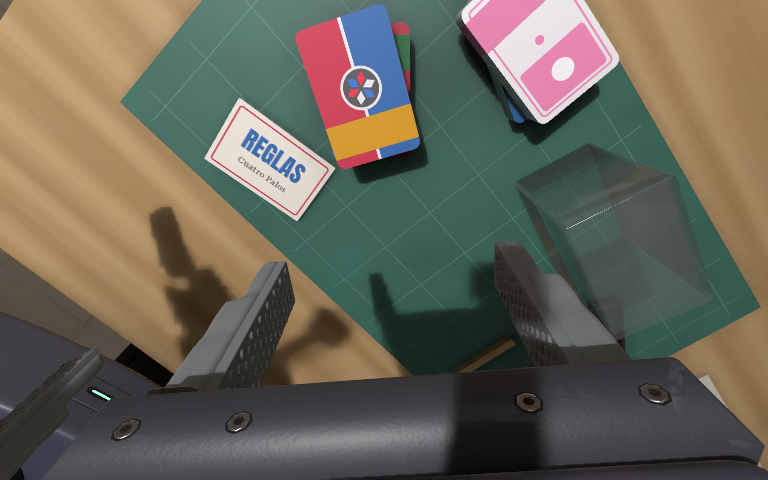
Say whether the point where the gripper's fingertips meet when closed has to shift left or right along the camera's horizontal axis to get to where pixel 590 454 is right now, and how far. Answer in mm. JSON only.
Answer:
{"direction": "right", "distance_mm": 27}

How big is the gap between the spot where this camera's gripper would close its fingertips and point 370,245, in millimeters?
181

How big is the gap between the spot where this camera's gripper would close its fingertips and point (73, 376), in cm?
15.9

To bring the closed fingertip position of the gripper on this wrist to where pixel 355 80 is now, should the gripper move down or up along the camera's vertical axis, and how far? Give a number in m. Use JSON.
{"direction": "up", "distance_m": 0.115}

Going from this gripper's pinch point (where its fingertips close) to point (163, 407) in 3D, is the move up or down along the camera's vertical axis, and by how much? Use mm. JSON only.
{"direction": "down", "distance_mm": 18}

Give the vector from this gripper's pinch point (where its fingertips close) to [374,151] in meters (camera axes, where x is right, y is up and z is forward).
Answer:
(-0.010, 0.074, 0.101)

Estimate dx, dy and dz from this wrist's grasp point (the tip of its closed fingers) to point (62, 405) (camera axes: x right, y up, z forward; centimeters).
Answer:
(-14.6, -6.0, 1.0)

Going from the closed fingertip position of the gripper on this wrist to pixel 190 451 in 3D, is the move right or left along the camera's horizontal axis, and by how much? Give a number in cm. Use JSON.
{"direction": "left", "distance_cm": 3.5}

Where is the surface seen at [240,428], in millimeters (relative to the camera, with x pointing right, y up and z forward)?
(-25, -33, 67)

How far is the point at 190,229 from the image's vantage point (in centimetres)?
35.0

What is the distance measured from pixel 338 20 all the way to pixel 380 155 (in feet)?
0.28

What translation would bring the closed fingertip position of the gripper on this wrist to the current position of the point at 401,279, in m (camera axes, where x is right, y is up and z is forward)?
(0.013, -0.023, 0.194)

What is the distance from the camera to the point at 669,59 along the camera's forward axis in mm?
287

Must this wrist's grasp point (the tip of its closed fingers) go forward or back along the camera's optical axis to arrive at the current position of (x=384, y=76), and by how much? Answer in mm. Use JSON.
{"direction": "forward", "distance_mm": 82}

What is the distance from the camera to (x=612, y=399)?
0.213 ft

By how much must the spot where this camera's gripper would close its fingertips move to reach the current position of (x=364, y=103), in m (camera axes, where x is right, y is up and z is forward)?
(-0.016, 0.102, 0.089)

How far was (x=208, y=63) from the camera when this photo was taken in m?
0.29

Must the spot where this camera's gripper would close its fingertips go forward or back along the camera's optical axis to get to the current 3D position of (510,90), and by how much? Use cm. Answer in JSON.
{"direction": "forward", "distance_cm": 9.4}

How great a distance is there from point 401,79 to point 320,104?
54mm

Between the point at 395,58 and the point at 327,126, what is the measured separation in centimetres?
6.1
